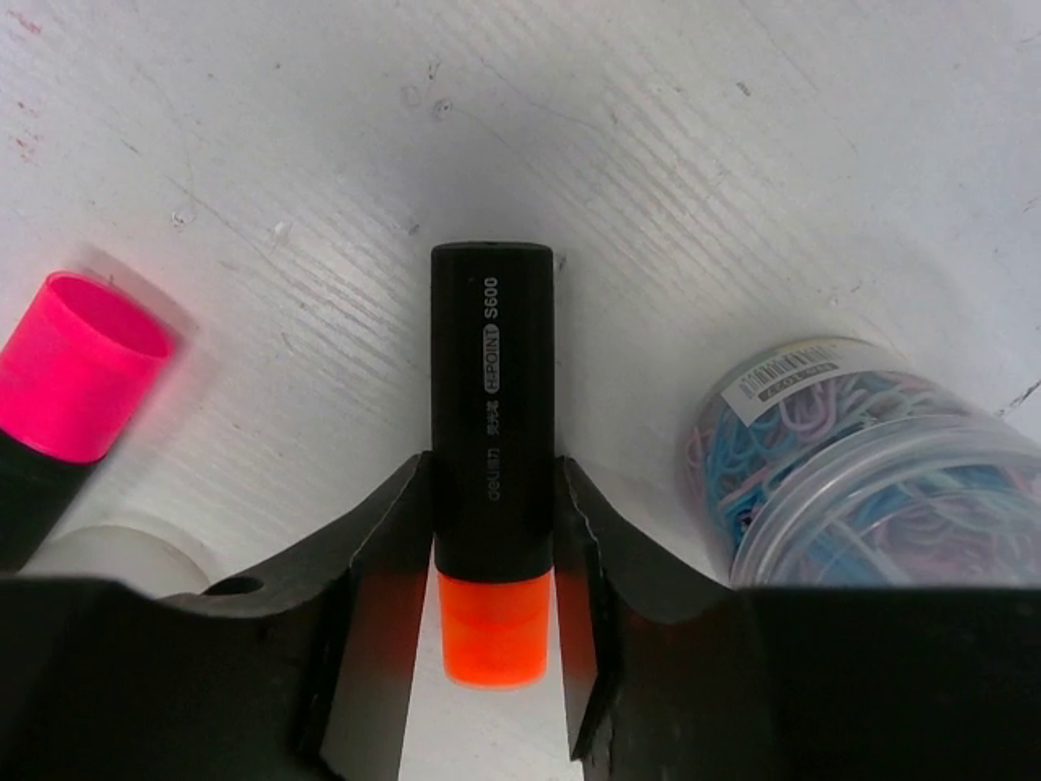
Before I do anything, I need to know how wide the orange highlighter at x=490, y=288 is. I need it in cm. 2.6
How far is the pink highlighter at x=82, y=358 to the orange highlighter at x=490, y=288 (cm)? 8.1
